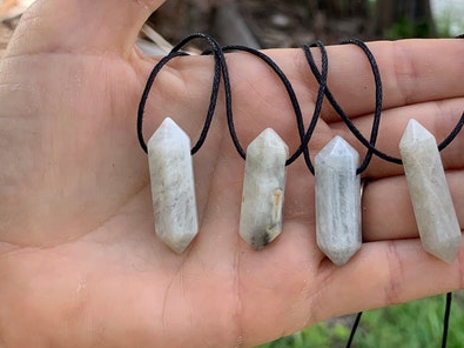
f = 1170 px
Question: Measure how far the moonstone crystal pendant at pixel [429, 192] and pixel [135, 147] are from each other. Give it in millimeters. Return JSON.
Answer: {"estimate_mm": 82}

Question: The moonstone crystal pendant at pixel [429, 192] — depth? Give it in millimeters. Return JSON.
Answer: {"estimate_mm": 309}

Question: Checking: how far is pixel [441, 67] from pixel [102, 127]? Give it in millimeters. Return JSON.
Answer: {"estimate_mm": 97}

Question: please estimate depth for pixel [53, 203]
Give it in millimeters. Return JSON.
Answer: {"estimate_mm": 310}

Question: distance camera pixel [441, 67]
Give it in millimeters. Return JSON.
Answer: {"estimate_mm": 335}

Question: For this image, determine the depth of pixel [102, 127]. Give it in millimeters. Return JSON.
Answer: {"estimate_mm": 318}

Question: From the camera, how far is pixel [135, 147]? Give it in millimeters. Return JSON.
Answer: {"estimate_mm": 323}

